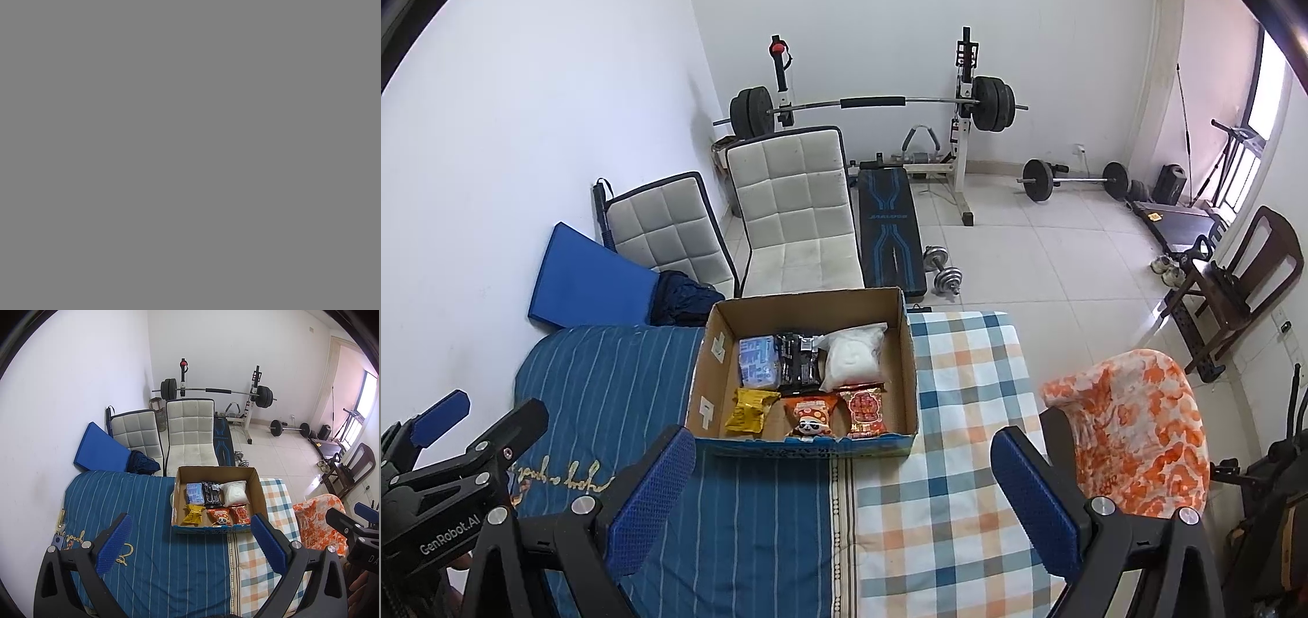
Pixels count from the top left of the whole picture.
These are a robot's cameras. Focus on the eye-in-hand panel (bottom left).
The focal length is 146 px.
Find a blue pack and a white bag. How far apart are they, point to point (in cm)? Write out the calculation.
Blue pack: pixel (194, 494), depth ≈ 58.0 cm
White bag: pixel (234, 494), depth ≈ 56.1 cm
Difference in the image plane ≈ 16.0 cm
Depth difference = 58.0 − 56.1 = 1.9 cm
Straight-line distance = √(difference in the image plane² + depth difference²) = √(16.0² + 1.9²) = 16.1 cm
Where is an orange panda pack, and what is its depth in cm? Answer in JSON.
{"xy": [220, 516], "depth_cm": 51.4}
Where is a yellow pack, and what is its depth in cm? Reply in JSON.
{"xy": [193, 514], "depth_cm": 52.4}
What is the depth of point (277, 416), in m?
2.183
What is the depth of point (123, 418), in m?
0.961
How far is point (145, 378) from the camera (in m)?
1.616
